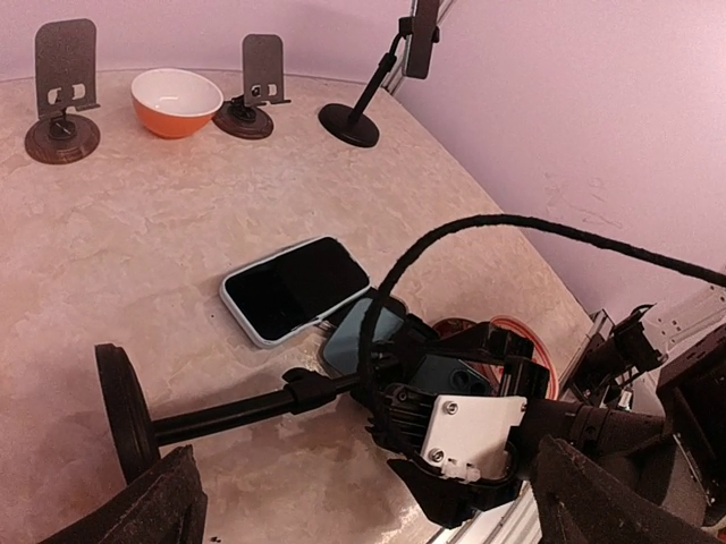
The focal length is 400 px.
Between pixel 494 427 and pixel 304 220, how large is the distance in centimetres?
33.2

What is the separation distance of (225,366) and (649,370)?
0.57 m

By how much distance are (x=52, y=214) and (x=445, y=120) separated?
825 mm

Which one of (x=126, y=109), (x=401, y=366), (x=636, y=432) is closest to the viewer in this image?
(x=636, y=432)

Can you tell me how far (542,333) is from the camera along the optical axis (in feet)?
1.85

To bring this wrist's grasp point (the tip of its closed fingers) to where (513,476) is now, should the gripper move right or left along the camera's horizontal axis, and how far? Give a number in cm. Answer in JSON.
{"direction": "right", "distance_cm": 8.6}

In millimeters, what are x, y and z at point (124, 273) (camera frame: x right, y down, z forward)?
(-209, 0, 306)

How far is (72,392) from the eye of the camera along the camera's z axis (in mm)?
227

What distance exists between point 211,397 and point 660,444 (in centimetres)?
29.6

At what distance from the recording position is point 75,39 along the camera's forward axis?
0.28 meters

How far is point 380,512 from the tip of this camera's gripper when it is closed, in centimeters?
24.2

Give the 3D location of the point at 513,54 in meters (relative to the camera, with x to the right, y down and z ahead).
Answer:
(0.318, -0.466, 0.729)

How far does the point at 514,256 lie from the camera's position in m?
0.67

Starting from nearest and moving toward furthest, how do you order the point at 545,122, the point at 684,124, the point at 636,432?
the point at 636,432 < the point at 684,124 < the point at 545,122

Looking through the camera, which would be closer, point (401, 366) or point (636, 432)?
point (636, 432)

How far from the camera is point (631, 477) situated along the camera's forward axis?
0.14 meters

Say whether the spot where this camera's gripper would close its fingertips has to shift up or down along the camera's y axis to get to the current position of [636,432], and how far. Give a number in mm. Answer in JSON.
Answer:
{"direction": "down", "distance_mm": 34}

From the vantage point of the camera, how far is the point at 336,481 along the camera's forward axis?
289 millimetres

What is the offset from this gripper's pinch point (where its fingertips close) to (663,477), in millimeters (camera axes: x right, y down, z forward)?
(132, 40, 33)

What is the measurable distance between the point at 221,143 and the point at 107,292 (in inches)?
10.50

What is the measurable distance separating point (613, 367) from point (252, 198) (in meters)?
0.57

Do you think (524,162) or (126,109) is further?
(524,162)

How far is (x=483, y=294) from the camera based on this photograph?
0.55 m

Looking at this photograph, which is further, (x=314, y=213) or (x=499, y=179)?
(x=499, y=179)

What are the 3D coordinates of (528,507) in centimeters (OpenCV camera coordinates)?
(17.3, 24.8, 35.0)

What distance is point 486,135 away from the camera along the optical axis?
830 mm

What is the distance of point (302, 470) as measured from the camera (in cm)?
28.2
